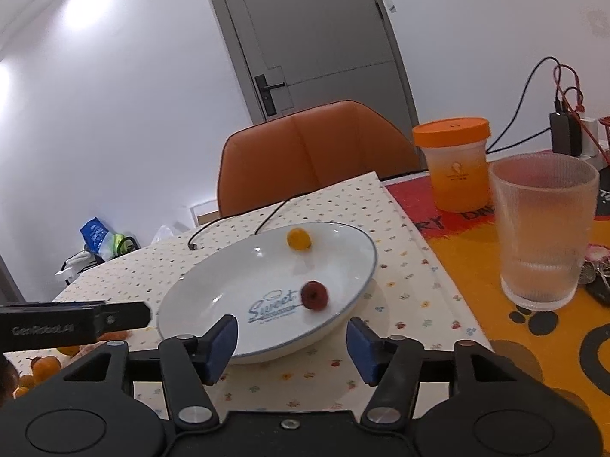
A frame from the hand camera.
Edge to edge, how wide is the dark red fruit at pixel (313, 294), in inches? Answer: roughly 0.9 inches
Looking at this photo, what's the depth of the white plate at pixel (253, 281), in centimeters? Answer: roughly 34.7 centimeters
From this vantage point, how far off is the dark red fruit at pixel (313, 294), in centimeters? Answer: roughly 26.4 centimeters
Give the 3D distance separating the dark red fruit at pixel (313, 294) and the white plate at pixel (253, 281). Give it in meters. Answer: roughly 0.102 meters
